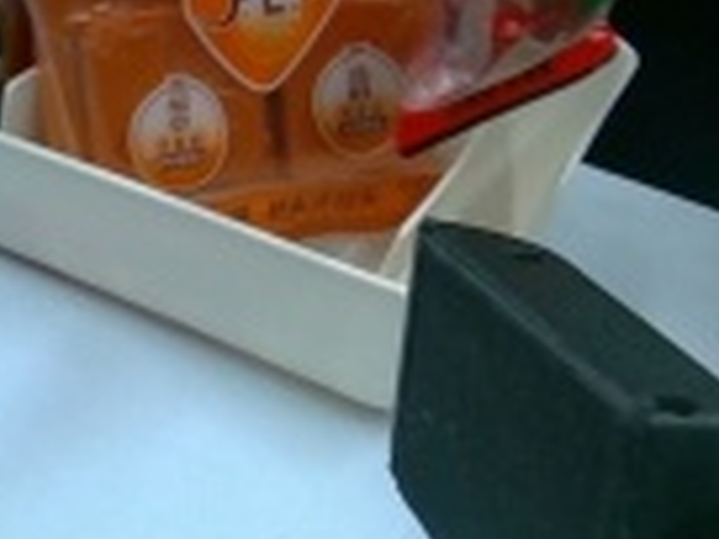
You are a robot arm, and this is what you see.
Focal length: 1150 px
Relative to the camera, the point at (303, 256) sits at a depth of 13 inches.
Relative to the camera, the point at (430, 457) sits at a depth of 4 inches.
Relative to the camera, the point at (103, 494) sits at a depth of 12 inches.
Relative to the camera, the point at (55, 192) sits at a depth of 14 inches.
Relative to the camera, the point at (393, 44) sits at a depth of 16 inches.
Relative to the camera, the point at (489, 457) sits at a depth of 4 inches.
